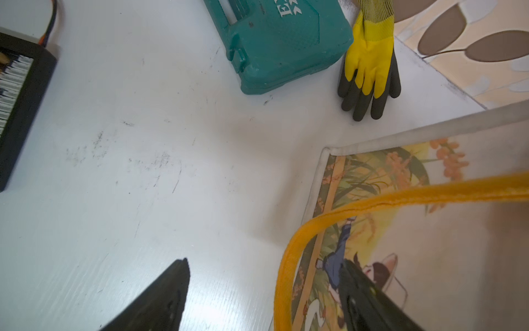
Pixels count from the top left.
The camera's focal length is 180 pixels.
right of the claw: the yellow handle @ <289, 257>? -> Yep.
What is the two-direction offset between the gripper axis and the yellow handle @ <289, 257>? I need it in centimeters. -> 2.4 to the right, 6.2 down
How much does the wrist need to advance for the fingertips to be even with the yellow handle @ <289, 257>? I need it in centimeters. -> 5.6
